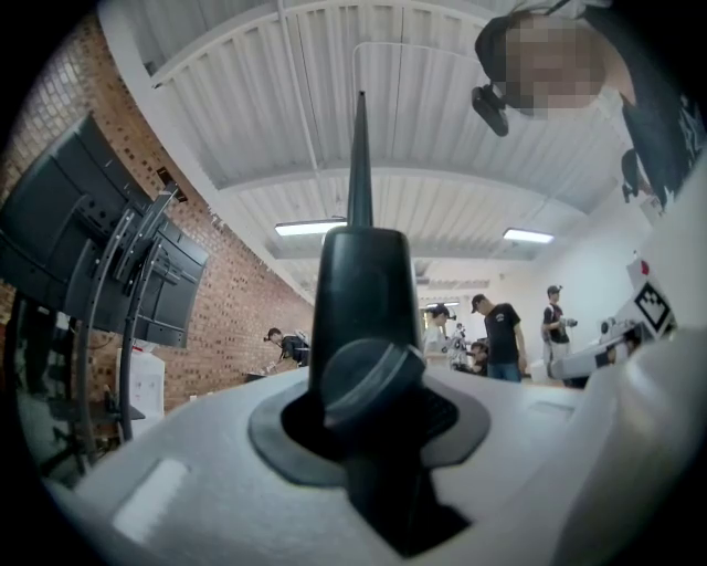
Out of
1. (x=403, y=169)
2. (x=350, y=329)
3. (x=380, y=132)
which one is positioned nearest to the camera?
(x=350, y=329)

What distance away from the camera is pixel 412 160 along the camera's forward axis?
1410 mm

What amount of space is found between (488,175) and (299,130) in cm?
199.8

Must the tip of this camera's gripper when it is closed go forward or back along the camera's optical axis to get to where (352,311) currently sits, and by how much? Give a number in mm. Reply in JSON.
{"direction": "back", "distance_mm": 33}

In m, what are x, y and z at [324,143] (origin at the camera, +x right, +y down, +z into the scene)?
(-0.291, -1.294, 1.285)

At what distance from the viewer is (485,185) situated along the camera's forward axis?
59.09 inches

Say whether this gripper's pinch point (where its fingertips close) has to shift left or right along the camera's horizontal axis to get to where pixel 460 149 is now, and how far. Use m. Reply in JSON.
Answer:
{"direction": "right", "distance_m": 0.998}

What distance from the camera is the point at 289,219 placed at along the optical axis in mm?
2315

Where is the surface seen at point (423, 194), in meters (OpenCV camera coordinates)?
(0.823, -1.053, 1.797)

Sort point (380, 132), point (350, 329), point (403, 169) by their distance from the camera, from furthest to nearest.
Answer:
1. point (403, 169)
2. point (380, 132)
3. point (350, 329)

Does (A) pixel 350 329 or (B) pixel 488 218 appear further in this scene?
(B) pixel 488 218

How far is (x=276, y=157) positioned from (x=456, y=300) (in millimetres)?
4499

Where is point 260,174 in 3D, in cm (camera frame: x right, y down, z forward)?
(-108.4, -122.2, 155.7)

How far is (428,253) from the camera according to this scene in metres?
2.73

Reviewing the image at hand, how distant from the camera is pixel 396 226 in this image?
2.40 meters

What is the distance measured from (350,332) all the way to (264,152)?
2.03 m

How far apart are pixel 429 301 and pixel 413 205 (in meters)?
2.60

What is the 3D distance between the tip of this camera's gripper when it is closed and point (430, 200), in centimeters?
226.4

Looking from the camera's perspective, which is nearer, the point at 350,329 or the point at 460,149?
the point at 350,329

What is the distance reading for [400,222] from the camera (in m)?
2.33

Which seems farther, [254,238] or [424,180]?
[254,238]

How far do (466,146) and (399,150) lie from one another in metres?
0.66

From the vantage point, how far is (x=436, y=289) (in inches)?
139.70

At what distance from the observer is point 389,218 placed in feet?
7.38

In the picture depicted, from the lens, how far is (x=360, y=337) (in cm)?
7.4

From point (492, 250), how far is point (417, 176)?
2303mm

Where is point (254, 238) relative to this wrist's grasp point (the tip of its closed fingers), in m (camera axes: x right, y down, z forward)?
(-1.390, -0.644, 1.941)
